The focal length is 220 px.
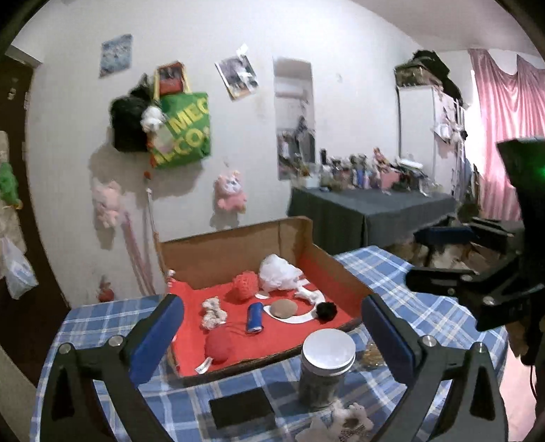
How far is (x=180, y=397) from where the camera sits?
0.705 ft

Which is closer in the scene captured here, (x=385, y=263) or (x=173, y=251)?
(x=173, y=251)

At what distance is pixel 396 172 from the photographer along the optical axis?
1.461 m

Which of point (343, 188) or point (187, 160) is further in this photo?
point (343, 188)

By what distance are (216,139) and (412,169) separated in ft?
4.890

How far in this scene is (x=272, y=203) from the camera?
1459mm

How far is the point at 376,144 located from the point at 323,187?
2.638ft

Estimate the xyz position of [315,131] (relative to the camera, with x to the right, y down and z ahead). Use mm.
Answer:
(306, -641, 1424)

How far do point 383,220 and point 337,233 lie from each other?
257 millimetres

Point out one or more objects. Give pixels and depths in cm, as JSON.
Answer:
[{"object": "cardboard tray", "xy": [232, 250], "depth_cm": 49.5}, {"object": "black flat block", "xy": [242, 411], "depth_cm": 16.6}]

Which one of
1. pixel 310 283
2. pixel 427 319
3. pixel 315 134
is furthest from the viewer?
pixel 315 134

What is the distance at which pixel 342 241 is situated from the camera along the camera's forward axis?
1044mm

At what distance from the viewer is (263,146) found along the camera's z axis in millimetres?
1317

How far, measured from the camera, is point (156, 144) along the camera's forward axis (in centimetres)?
90.8

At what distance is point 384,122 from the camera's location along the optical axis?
165.4 centimetres

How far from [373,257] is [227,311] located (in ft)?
1.460

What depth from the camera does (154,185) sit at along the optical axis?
1.118m

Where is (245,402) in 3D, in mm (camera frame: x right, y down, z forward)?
(-31, 205, 178)
